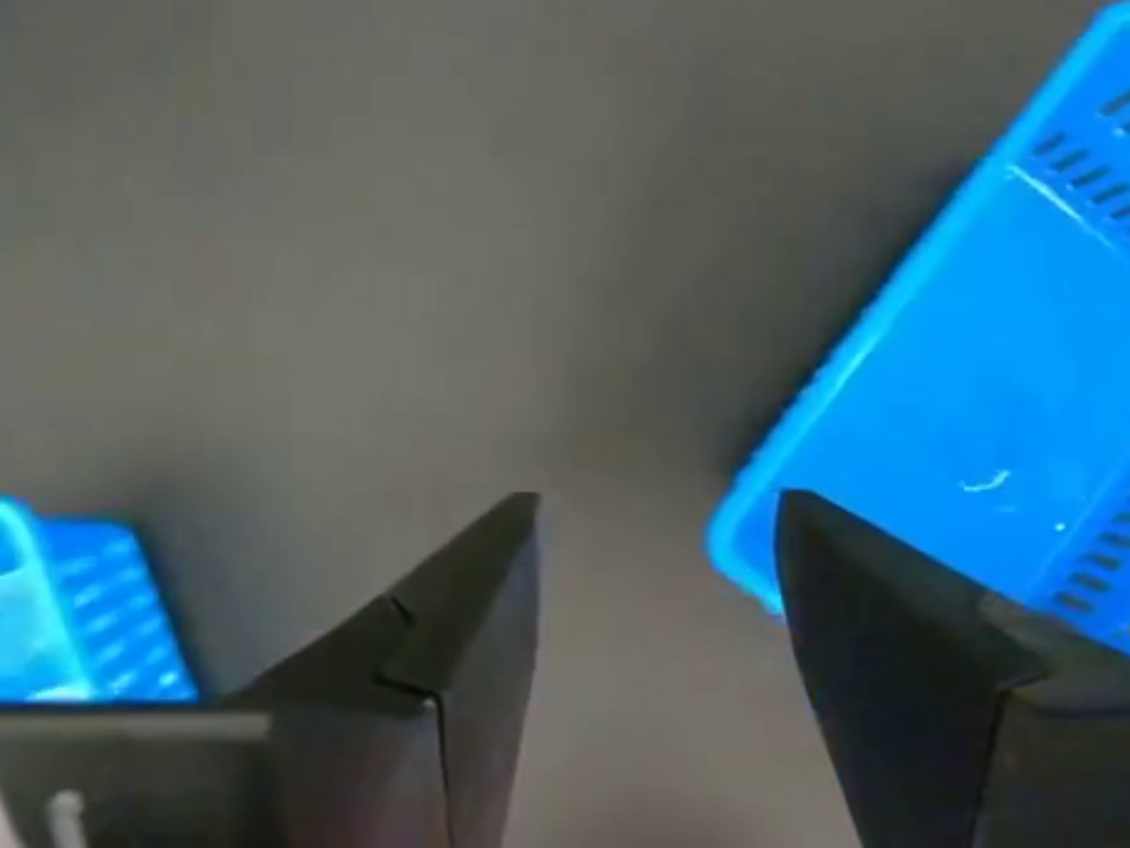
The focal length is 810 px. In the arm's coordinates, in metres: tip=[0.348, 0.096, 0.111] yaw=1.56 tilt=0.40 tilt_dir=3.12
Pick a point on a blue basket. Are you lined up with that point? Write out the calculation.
Blue basket: pixel (1094, 411)
Going straight down, the gripper lands at: (644, 482)
Gap right in the picture ≈ 0.131 m
Gap up in the picture ≈ 0.019 m
Picture right, in the arm's axes = (cos(yaw), sin(yaw)) = (cos(1.56), sin(1.56)) = (0.011, 1.000)
Picture up, in the arm's axes = (-sin(yaw), cos(yaw)) = (-1.000, 0.011)
Move = gap right × picture right + gap up × picture up = 0.131 × (0.011, 1.000) + 0.019 × (-1.000, 0.011) = (-0.018, 0.131) m
Goal = tip + move = (0.348, 0.096) + (-0.018, 0.131) = (0.330, 0.227) m
Distance to move = √((-0.018)² + 0.131²) = 0.132 m
Lined up (within 0.02 m)? 0.132 ≥ 0.02, so no
